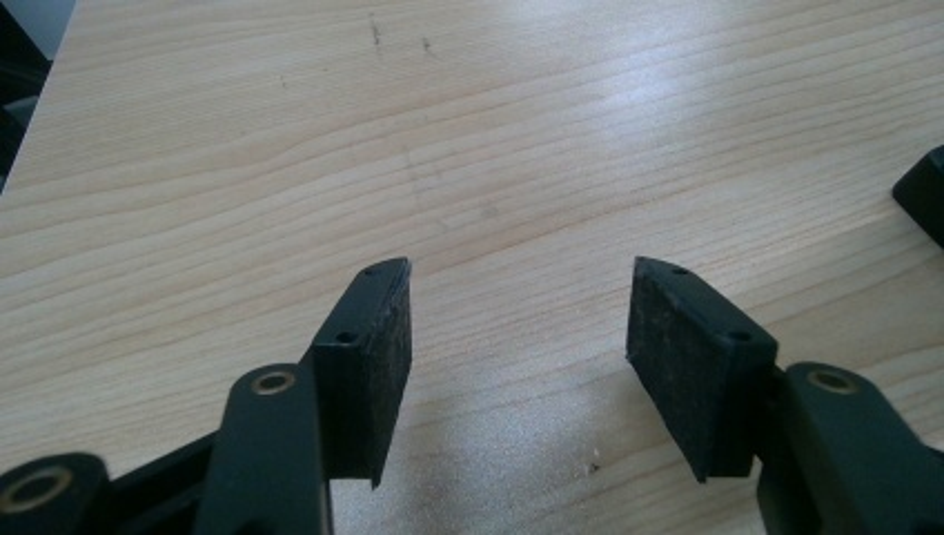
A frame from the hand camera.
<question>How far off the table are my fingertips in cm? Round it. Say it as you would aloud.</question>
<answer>two centimetres</answer>
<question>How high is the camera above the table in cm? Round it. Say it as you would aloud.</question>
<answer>twelve centimetres</answer>
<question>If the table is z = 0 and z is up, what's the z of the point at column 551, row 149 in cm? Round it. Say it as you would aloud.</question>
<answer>zero centimetres</answer>
